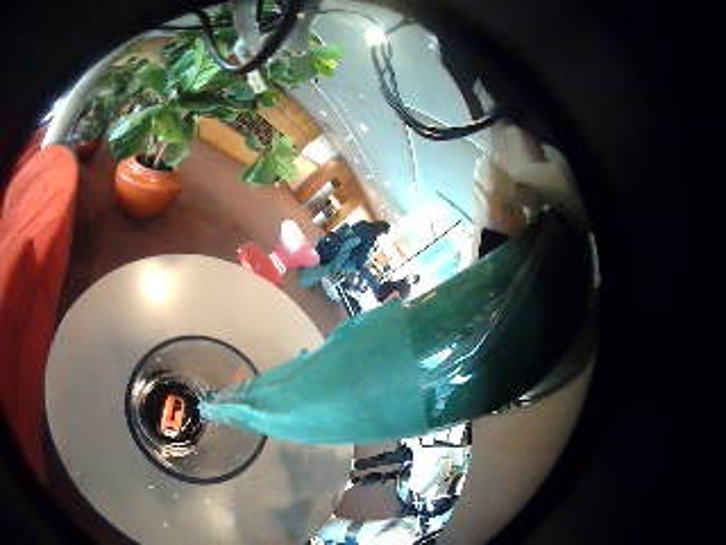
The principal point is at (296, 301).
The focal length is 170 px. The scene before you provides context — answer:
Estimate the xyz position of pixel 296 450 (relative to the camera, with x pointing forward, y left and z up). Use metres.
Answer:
(0.351, 0.000, -0.388)

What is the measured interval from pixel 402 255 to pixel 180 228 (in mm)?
5502

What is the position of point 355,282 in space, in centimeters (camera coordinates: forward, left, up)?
(322.3, -116.3, 38.4)

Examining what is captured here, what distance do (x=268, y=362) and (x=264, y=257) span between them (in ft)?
3.794

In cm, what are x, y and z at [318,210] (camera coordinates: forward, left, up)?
(592.2, -86.3, 350.1)

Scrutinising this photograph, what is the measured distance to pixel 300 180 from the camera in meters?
5.527

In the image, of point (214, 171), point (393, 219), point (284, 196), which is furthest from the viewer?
point (284, 196)

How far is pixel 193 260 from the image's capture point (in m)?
0.460

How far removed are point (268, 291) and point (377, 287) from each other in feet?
8.398

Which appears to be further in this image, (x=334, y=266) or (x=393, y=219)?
(x=393, y=219)

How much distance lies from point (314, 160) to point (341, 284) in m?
5.074

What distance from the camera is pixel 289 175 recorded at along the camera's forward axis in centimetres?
146.5

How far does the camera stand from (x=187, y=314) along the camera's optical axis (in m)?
0.363

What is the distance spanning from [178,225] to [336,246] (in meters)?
2.011

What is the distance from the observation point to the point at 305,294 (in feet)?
8.390

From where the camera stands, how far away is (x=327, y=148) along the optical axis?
182.56 inches

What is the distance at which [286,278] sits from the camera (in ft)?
7.944

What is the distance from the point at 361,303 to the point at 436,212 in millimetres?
2749

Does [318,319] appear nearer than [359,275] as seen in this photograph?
Yes

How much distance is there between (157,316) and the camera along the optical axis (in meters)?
0.305

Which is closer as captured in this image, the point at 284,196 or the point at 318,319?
the point at 318,319

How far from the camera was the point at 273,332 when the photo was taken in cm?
54.6

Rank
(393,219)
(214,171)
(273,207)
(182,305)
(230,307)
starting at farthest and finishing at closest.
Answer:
(393,219) → (273,207) → (214,171) → (230,307) → (182,305)
